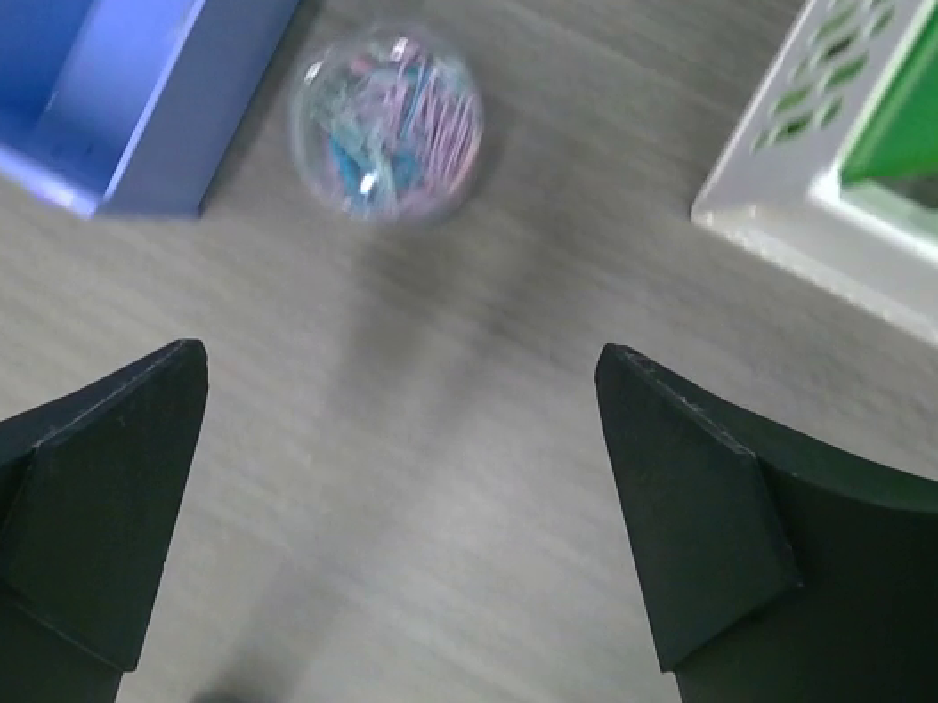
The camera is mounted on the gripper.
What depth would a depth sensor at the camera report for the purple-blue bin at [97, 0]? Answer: It's 253 millimetres away.
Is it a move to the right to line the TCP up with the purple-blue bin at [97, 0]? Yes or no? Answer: No.
